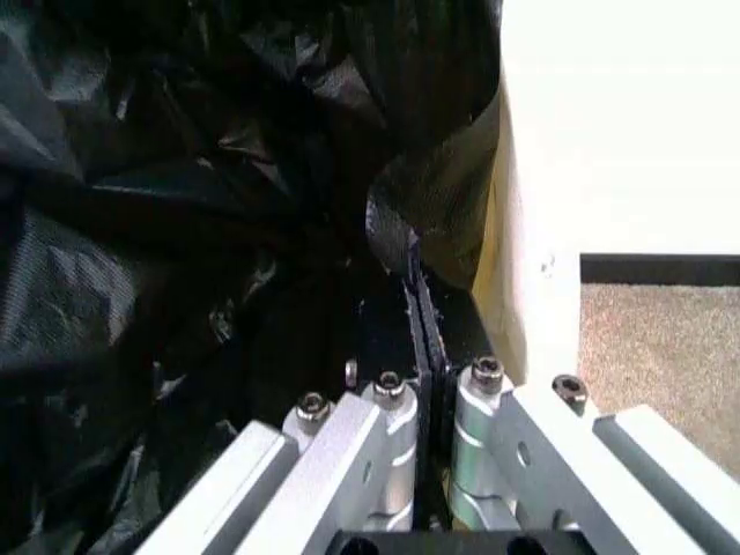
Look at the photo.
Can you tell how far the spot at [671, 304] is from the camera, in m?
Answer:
0.627 metres
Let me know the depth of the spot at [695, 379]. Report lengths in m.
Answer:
0.563 metres
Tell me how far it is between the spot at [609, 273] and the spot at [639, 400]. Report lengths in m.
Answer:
0.171 metres
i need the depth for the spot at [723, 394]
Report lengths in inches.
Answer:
21.6 inches
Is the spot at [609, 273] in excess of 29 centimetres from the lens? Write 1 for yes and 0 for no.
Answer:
1
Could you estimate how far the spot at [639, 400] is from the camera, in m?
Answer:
0.555 metres
